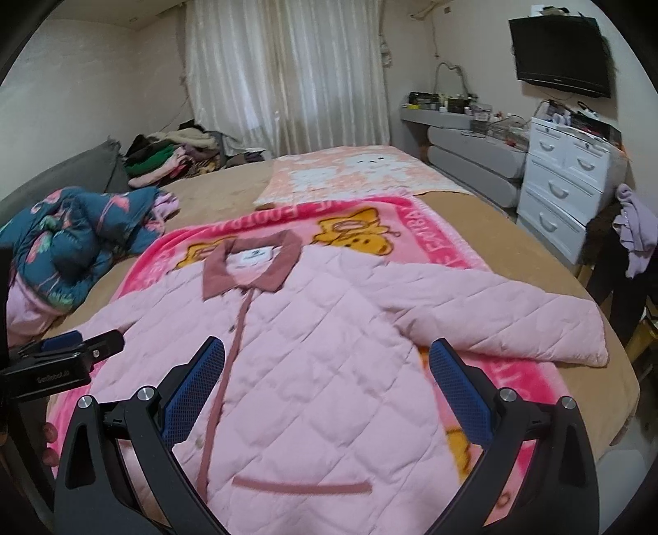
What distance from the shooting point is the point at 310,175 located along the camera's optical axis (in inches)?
43.93

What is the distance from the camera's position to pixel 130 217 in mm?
718

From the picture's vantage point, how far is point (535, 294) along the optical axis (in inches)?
13.13

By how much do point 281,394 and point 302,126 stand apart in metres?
2.659

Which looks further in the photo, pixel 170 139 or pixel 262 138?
pixel 262 138

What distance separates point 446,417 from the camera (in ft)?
0.785

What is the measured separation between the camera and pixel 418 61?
1.980 meters

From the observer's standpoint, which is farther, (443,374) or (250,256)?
(250,256)

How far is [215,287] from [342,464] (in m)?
0.384

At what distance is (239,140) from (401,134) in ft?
5.961

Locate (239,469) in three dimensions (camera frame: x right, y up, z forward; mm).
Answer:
(-91, -206, 189)

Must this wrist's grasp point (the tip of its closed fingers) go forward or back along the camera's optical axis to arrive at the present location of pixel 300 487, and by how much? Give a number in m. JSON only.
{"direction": "forward", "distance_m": 0.045}

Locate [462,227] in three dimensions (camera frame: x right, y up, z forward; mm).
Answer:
(349, 110, 581)

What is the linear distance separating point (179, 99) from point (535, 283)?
10.557 ft

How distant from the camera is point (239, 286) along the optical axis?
456 mm

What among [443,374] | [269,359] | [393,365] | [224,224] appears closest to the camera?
[443,374]

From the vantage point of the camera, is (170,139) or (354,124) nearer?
(170,139)

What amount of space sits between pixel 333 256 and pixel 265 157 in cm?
223.9

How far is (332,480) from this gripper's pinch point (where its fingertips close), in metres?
0.171

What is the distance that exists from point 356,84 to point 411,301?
2680 millimetres

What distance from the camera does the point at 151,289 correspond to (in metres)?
0.478

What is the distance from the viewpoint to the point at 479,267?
441 millimetres

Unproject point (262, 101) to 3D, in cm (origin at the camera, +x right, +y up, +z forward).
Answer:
(-66.9, 172.8, 211.2)

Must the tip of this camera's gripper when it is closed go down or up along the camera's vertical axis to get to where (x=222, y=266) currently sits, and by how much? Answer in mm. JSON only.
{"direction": "up", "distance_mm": 45}

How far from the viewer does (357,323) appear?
337 mm

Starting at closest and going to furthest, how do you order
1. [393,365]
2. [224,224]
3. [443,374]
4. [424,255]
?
[443,374]
[393,365]
[424,255]
[224,224]

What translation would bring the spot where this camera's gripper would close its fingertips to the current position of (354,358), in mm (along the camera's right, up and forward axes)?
(33, -72, 168)
